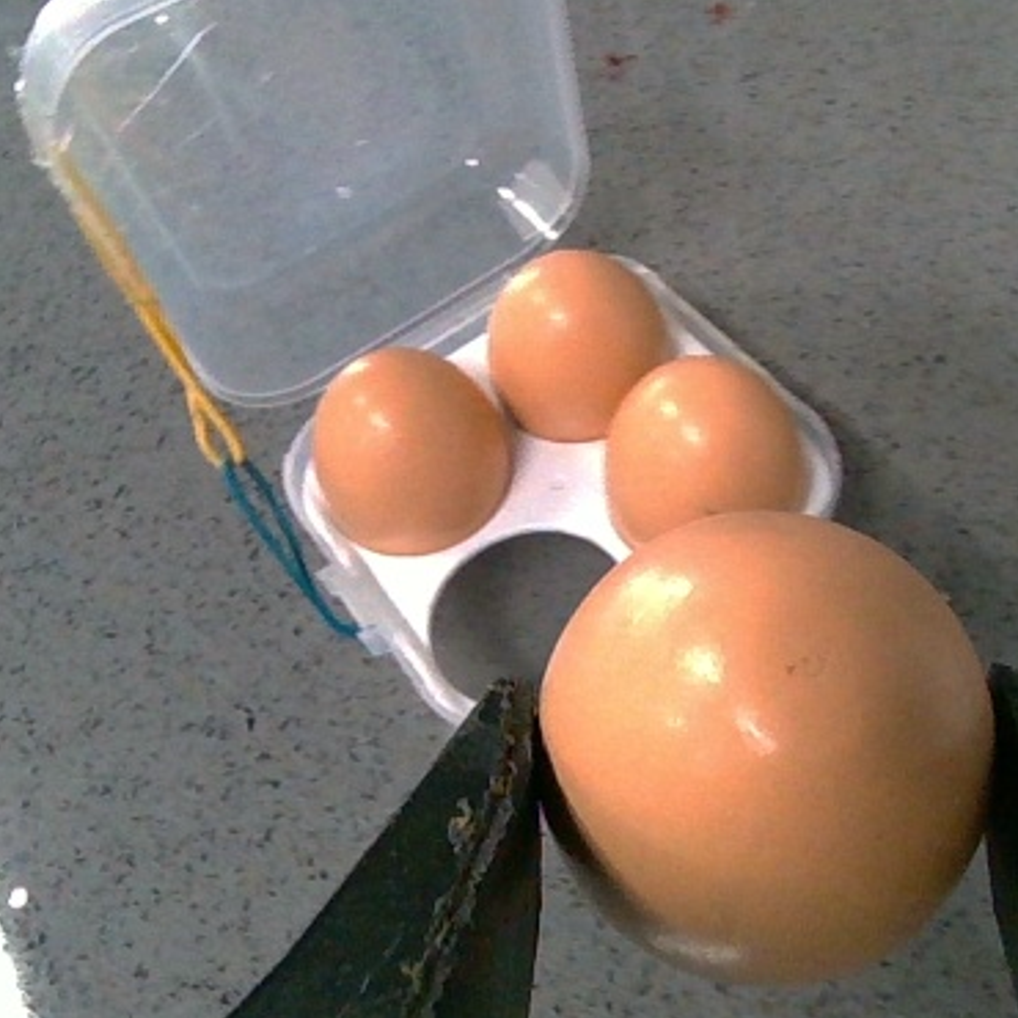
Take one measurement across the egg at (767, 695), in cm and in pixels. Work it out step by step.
Physical size ~ 3.9 cm
Opposite edges: (767, 513), (767, 980)
Size in pixels = 980 - 513 = 467 px
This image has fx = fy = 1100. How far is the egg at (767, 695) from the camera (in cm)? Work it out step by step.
Depth = focal length * physical size / size in pixels = 1100 * 3.9 / 467 = 9.2 cm
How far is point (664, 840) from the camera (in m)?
0.085
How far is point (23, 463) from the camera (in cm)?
30.7
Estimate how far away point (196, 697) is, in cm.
25.8
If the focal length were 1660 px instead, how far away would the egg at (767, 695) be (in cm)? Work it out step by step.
Depth = focal length * physical size / size in pixels = 1660 * 3.9 / 467 = 13.9 cm
